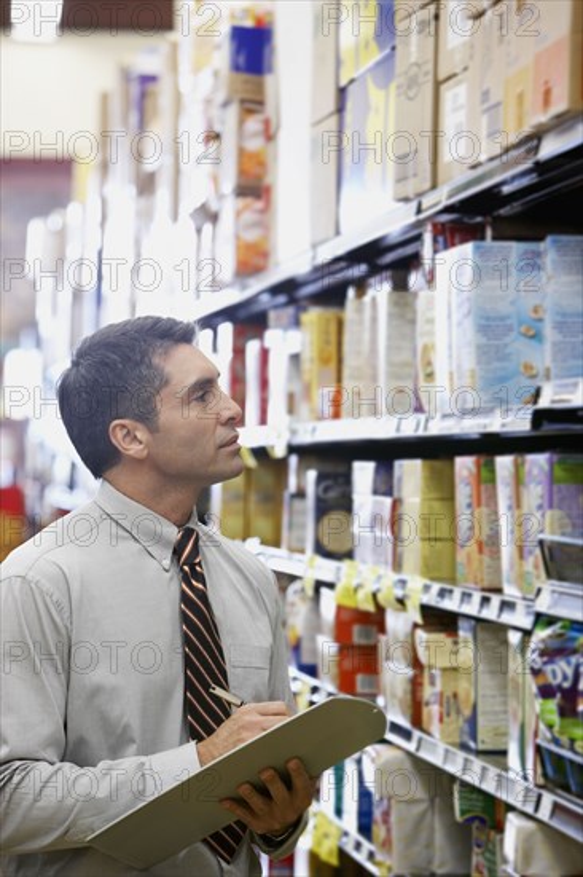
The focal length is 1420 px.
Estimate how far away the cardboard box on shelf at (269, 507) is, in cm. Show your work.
Opposite edges: (269, 458), (264, 544)
True size ≈ 29.4 cm
Size in the image = √((269 - 264)² + (544 - 458)²) = 86 px
Depth = focal length × true size / size in the image = 1420 × 29.4 / 86 = 485.4 cm
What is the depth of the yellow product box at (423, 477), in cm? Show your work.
Opposite edges: (394, 479), (453, 479)
True size ≈ 13.8 cm
Size in the image = 453 - 394 = 59 px
Depth = focal length × true size / size in the image = 1420 × 13.8 / 59 = 332.1 cm
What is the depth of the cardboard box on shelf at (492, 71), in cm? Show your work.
Opposite edges: (491, 6), (488, 158)
True size ≈ 28.5 cm
Size in the image = √((491 - 488)² + (158 - 6)²) = 152 px
Depth = focal length × true size / size in the image = 1420 × 28.5 / 152 = 266.2 cm
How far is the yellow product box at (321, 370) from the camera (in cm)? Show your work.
Opposite edges: (321, 306), (321, 420)
True size ≈ 31.5 cm
Size in the image = 420 - 306 = 114 px
Depth = focal length × true size / size in the image = 1420 × 31.5 / 114 = 392.4 cm
